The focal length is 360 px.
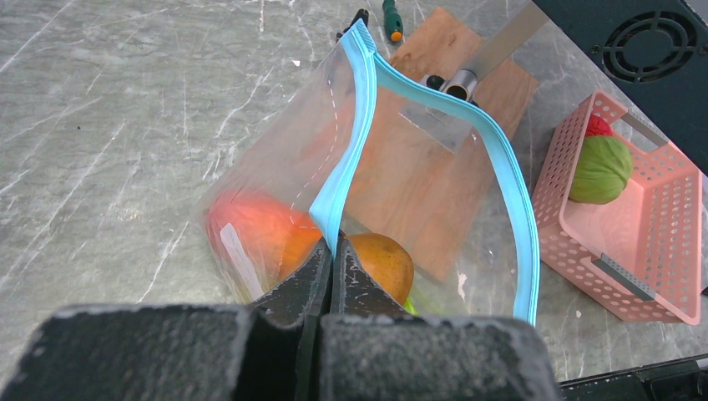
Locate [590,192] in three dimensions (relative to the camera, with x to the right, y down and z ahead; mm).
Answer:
(333, -14, 500)

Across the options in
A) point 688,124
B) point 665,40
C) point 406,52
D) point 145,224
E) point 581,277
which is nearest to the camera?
point 665,40

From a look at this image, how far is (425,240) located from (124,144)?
1.125ft

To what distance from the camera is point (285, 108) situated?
1.477 feet

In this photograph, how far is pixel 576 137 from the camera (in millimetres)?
496

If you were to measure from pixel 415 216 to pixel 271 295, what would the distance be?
36.1cm

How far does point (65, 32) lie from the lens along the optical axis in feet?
1.31

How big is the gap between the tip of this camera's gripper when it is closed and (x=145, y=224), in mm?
277

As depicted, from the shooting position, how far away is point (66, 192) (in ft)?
1.10

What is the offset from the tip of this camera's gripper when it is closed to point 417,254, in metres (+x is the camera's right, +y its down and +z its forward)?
(0.079, 0.042, 0.264)

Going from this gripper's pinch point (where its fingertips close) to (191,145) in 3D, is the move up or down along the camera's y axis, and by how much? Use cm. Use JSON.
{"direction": "up", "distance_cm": 8.0}

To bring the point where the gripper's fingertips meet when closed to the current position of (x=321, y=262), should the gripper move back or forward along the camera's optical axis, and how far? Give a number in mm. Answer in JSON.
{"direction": "back", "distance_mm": 38}

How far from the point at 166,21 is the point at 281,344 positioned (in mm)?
524

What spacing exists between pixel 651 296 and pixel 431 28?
1.593 ft

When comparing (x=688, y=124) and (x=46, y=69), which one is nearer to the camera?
(x=688, y=124)

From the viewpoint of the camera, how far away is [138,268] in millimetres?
330

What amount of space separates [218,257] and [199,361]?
34.1 cm

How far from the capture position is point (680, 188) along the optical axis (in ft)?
1.82

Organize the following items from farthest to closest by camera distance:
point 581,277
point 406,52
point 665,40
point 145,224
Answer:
point 406,52
point 581,277
point 145,224
point 665,40

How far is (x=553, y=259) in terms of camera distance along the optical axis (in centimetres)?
46.5

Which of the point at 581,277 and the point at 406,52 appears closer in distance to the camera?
the point at 581,277

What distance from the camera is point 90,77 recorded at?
0.39 m

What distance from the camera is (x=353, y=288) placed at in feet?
0.30

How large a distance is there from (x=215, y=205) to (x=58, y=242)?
0.446 ft

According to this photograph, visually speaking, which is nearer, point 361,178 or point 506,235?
point 361,178

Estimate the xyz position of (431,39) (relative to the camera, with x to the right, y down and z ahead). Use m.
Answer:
(0.127, -0.264, 0.581)

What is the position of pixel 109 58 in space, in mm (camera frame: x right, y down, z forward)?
(-276, -163, 404)
